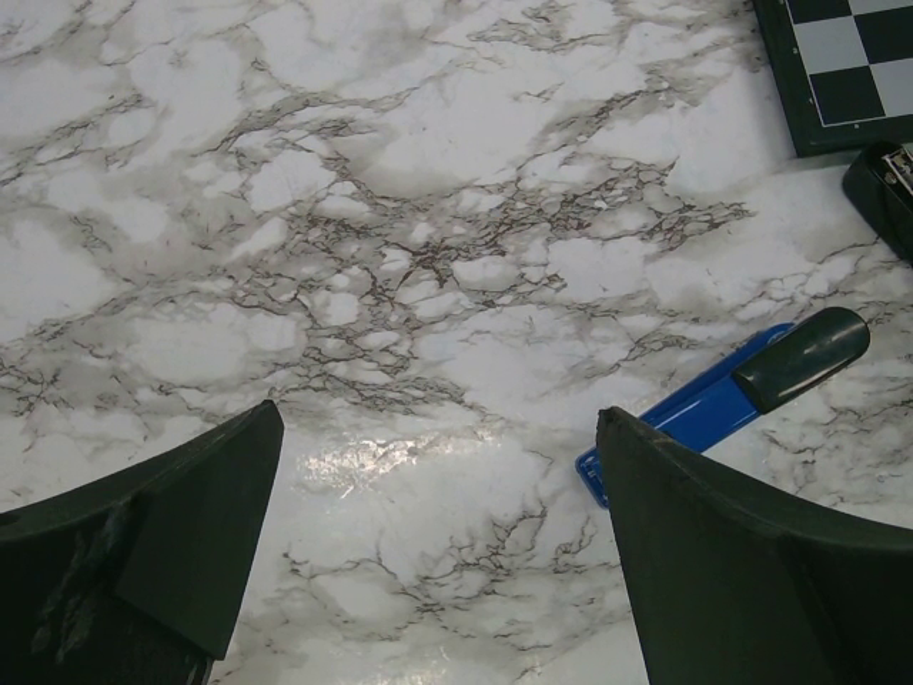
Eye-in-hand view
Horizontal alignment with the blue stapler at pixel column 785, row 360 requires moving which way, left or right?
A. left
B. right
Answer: B
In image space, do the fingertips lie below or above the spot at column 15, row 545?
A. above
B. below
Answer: A
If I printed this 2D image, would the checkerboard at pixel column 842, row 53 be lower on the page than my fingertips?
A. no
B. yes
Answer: A
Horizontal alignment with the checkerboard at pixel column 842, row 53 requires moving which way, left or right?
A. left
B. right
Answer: B
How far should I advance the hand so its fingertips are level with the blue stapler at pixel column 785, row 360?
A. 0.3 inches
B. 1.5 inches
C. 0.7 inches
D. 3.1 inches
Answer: D
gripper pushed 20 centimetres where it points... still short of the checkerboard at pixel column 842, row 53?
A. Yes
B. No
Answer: A
